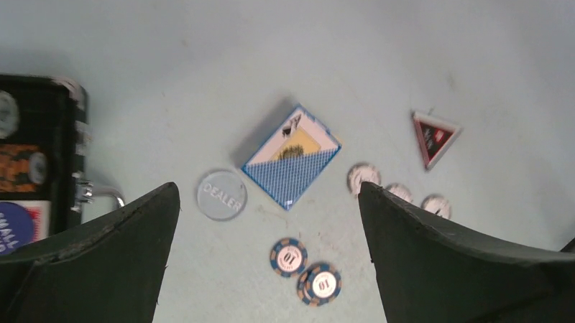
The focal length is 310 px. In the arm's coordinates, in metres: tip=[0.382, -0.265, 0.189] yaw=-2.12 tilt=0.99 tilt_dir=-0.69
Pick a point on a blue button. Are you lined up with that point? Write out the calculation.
Blue button: at (0, 231)
Spot straight below the gripper: (235, 184)
Gap right in the picture ≈ -0.194 m
Gap up in the picture ≈ -0.035 m
Picture right, in the arm's axes = (cos(yaw), sin(yaw)) = (cos(-2.12), sin(-2.12)) = (-0.522, -0.853)
Picture up, in the arm's axes = (-sin(yaw), cos(yaw)) = (0.853, -0.522)
Move = gap right × picture right + gap up × picture up = -0.194 × (-0.522, -0.853) + (-0.035) × (0.853, -0.522) = (0.071, 0.184) m
Target = tip + move = (0.382, -0.265) + (0.071, 0.184) = (0.453, -0.081) m
Length of the move = √(0.071² + 0.184²) = 0.197 m
Lined up (within 0.02 m)? 0.197 ≥ 0.02, so no
